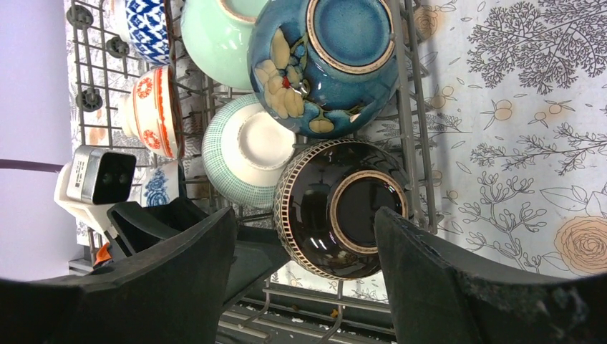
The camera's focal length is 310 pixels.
the pale green bowl @ 217,21 fingertip range: 197 mm
lateral move to align with the blue-and-white bowl @ 152,43: 175 mm left
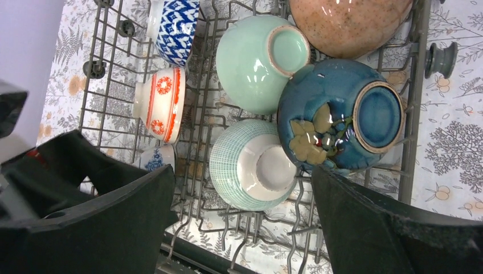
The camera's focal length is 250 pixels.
the bowl @ 252,168 fingertip range: 101 mm
